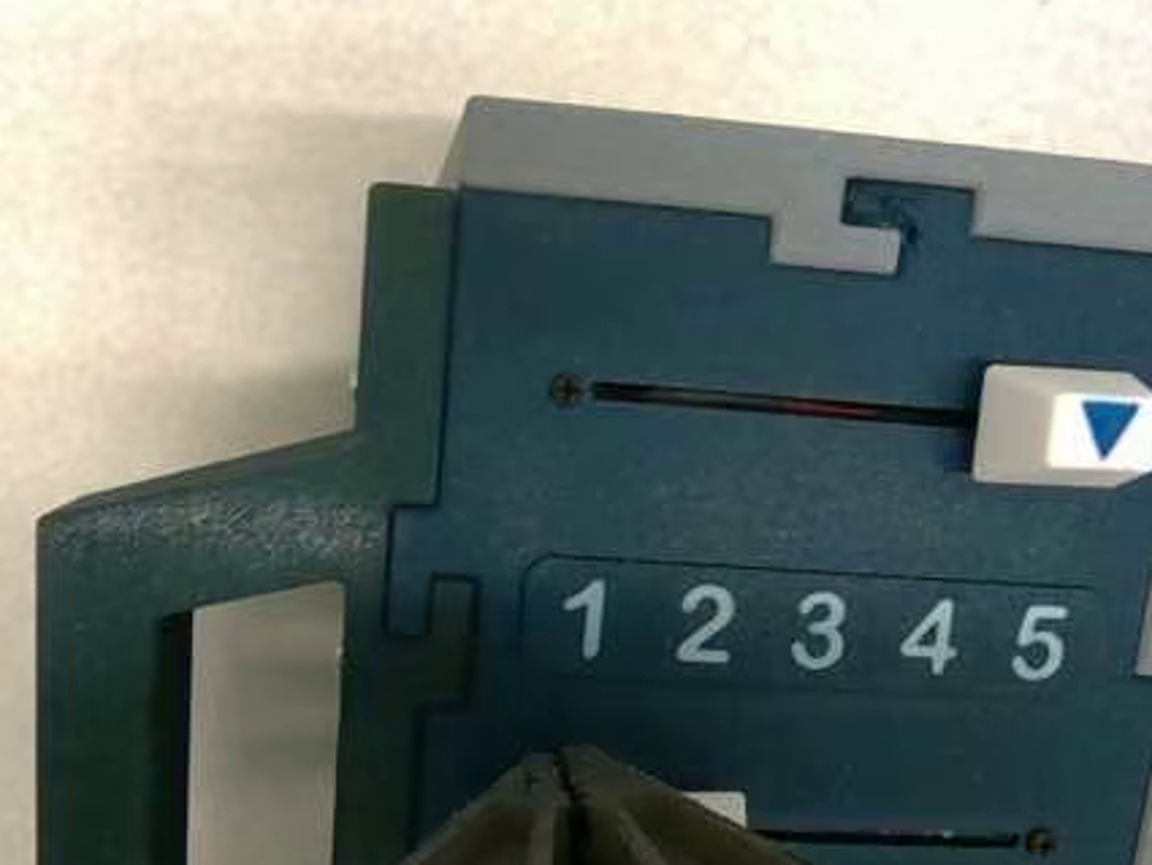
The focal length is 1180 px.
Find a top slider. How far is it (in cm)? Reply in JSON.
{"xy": [1069, 429], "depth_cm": 13.2}
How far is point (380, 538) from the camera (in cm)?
14.1
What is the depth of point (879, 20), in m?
0.219
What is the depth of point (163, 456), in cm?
22.3
